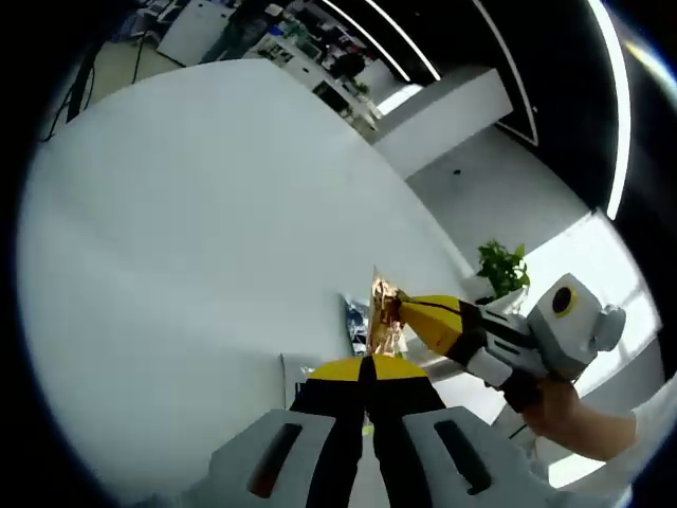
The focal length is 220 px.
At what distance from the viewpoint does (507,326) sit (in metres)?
0.157

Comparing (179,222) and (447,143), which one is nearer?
(179,222)

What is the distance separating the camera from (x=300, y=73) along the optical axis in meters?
1.444

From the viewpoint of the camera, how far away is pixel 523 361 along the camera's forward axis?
0.392 feet

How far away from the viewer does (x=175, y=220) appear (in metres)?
0.129

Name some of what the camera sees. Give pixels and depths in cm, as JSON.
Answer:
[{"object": "dark sachet", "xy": [357, 315], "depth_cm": 24.9}, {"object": "crinkled gold packet", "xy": [386, 318], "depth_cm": 15.0}, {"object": "white table", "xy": [191, 233], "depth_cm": 13.9}]

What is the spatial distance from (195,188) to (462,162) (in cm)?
354.4

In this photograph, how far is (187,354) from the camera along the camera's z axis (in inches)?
3.88

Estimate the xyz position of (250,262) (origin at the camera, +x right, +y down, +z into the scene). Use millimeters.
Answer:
(-95, 2, 177)

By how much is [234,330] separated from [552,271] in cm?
276.0

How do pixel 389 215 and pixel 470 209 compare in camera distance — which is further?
pixel 470 209

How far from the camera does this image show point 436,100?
2.011 metres

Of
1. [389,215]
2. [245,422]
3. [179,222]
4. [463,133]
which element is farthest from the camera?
[463,133]

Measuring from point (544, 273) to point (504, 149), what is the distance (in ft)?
6.373

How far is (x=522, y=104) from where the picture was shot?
189.4cm

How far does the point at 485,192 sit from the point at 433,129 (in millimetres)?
1081

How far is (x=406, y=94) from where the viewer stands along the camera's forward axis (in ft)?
13.900

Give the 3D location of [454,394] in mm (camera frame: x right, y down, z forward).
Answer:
(181, 258, 352)
